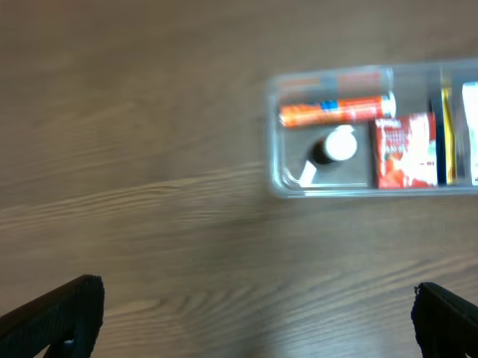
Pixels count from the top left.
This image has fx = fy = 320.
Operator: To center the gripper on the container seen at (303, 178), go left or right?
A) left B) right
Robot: B)
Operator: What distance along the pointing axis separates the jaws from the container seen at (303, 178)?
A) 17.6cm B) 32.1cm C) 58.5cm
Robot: B)
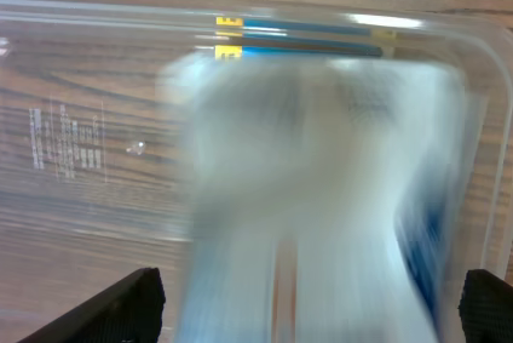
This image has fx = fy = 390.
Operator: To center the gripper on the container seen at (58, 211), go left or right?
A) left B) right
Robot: A)
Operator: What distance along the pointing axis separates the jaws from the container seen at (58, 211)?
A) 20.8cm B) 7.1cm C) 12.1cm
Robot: C)
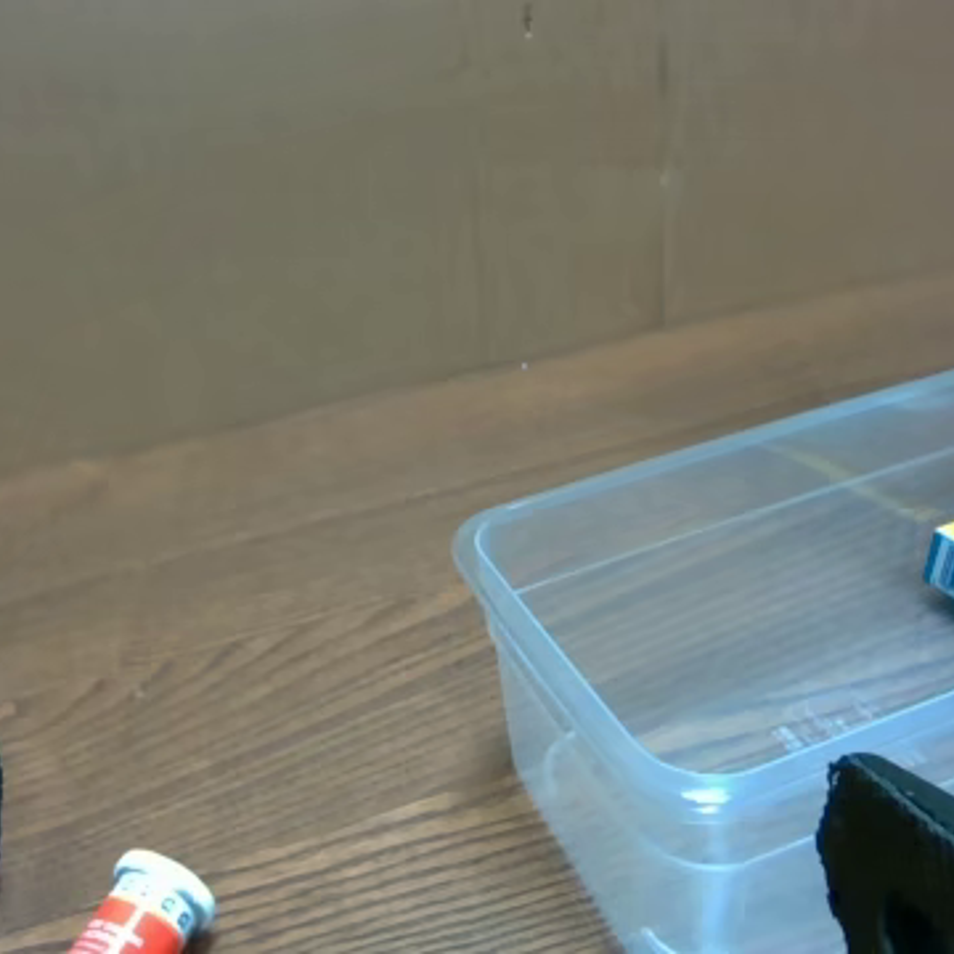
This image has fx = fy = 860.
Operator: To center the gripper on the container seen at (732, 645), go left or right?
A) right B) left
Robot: A)
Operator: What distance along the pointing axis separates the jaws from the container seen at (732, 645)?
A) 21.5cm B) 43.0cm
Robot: A)
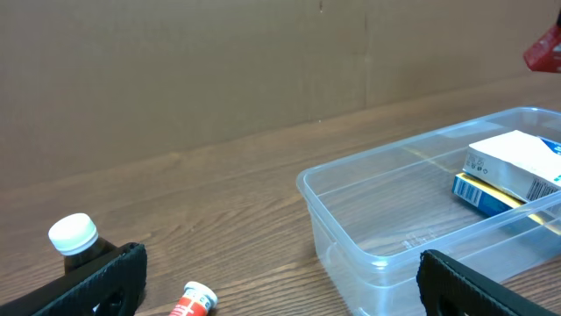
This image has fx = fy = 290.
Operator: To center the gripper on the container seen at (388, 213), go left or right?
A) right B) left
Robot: A)
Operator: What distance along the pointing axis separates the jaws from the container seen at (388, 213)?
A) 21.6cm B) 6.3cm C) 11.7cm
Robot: A)
